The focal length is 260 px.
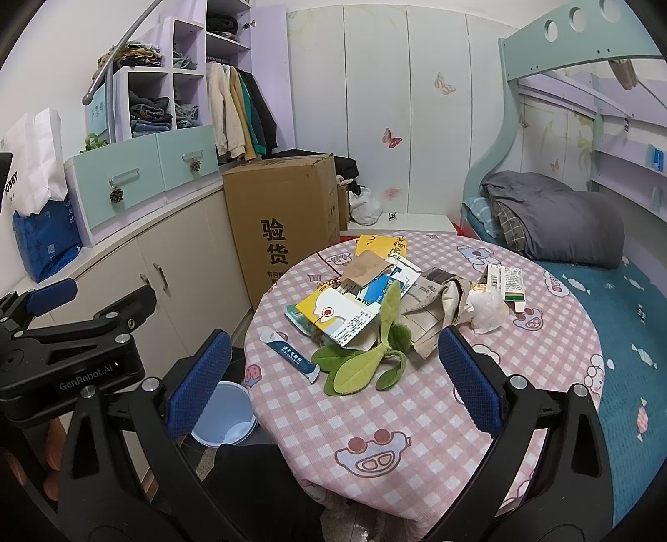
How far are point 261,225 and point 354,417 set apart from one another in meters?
0.985

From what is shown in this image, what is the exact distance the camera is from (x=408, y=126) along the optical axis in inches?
55.42

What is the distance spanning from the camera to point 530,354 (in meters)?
0.247

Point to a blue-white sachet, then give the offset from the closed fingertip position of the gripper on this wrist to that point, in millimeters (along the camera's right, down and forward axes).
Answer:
(292, 355), offset (-51, 79, 153)

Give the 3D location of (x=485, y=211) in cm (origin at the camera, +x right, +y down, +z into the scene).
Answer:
(89.0, -26.6, 131.8)

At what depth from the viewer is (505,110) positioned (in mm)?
1183

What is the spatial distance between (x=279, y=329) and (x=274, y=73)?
1.616m

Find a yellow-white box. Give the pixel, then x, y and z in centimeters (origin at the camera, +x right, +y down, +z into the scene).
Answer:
(338, 317), at (0.4, 7.0, 29.1)

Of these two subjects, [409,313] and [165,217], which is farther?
[165,217]

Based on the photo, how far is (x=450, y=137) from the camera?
1.383 metres

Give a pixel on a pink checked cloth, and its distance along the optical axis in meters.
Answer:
[417, 417], 0.210 meters

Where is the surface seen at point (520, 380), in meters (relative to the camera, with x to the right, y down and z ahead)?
(0.063, 0.043, 0.063)

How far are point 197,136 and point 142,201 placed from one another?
0.410 meters

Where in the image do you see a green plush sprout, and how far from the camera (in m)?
(363, 367), 0.253 m

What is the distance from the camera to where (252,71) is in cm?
128.7

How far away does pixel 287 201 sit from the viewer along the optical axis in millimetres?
1018

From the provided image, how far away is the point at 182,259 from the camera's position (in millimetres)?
847

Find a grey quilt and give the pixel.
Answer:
(559, 217)

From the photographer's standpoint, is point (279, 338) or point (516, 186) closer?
point (279, 338)

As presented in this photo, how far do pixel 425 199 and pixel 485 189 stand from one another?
42.1 centimetres

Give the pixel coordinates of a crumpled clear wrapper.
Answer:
(486, 311)

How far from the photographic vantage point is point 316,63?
1300 millimetres

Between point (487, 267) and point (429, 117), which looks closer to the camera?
point (487, 267)
